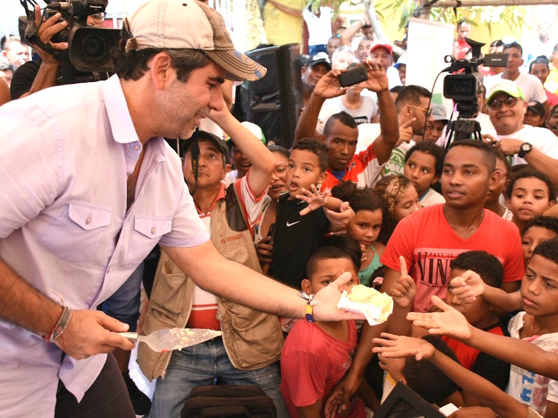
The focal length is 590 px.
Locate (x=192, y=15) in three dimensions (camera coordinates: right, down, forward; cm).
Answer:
(-24, -53, 162)

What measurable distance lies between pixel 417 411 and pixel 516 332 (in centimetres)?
101

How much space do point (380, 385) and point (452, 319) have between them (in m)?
1.05

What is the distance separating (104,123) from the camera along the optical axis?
161 centimetres

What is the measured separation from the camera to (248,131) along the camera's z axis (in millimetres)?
2948

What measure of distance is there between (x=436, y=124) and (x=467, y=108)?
846 mm

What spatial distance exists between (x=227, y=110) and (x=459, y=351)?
1549 millimetres

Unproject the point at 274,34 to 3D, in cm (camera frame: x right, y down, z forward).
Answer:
(-9, -351, 1188)

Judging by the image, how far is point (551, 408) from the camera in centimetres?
223

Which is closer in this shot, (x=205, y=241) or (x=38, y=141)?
(x=38, y=141)

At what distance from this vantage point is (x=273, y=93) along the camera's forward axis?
4.91 meters

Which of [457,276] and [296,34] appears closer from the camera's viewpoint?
[457,276]

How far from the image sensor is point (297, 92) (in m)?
4.99

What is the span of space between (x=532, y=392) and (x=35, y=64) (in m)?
2.90

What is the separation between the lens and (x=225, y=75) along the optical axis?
1.73 m

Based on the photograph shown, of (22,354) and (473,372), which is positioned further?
(473,372)

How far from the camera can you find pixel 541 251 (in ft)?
8.04

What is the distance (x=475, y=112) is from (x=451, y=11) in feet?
25.0

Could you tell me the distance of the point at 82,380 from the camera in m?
1.83

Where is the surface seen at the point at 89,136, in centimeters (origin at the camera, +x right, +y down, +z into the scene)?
(-50, -19, 157)

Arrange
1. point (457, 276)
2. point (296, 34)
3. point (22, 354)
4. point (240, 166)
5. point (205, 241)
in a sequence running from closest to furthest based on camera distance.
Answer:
1. point (22, 354)
2. point (205, 241)
3. point (457, 276)
4. point (240, 166)
5. point (296, 34)

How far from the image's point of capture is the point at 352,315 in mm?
1877

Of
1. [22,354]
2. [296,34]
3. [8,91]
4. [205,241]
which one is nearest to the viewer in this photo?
[22,354]
